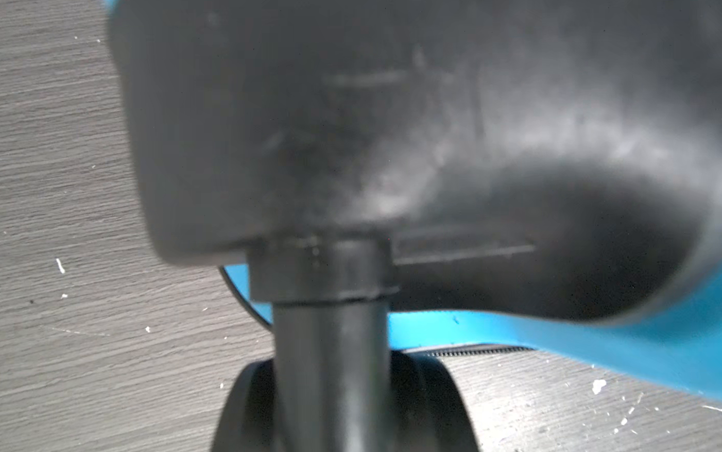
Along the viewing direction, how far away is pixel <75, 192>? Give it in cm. 21.7
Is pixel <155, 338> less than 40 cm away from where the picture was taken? yes
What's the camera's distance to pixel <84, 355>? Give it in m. 0.207
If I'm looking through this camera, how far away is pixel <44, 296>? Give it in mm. 207
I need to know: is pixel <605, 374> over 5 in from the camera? yes
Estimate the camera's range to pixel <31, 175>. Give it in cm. 21.4
